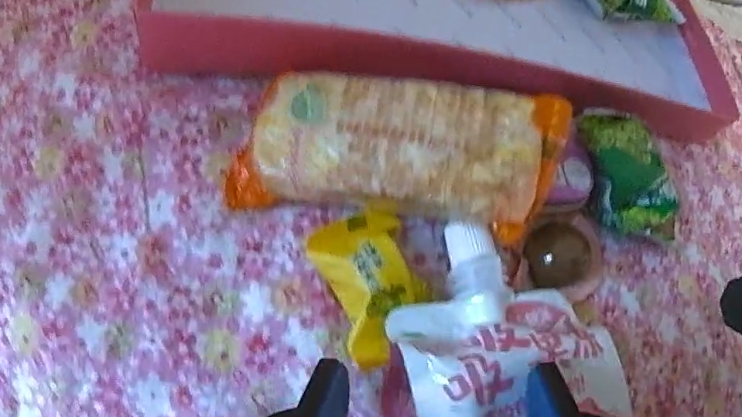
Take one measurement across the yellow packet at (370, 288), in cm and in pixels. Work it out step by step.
Real size ≈ 2.4 cm
Endpoints: (337, 302), (412, 271)
Size in pixels = √((412 − 337)² + (302 − 271)²) = 81 px
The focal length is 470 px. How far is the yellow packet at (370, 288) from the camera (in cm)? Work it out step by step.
Distance = focal length × real size ÷ size in pixels = 470 × 2.4 ÷ 81 = 13.9 cm
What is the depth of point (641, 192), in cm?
17.4
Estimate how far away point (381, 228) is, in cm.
14.2
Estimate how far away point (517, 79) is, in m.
0.17
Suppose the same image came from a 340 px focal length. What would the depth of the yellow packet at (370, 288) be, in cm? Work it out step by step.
Distance = focal length × real size ÷ size in pixels = 340 × 2.4 ÷ 81 = 10.1 cm
